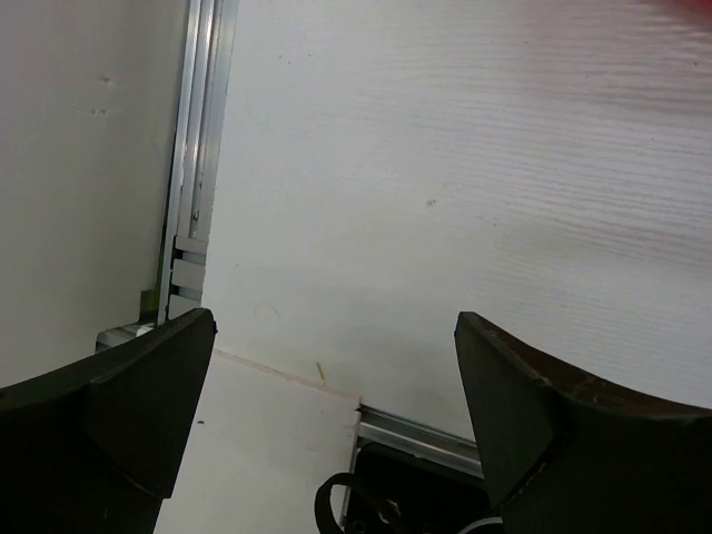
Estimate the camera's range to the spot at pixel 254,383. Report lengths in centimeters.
30.4cm
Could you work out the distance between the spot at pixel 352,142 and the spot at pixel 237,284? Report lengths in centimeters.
12.6cm
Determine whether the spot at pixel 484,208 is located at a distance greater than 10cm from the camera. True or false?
true
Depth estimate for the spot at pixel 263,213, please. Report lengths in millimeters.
297mm
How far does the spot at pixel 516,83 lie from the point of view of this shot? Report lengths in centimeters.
23.2cm
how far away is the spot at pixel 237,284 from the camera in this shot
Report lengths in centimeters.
31.0cm
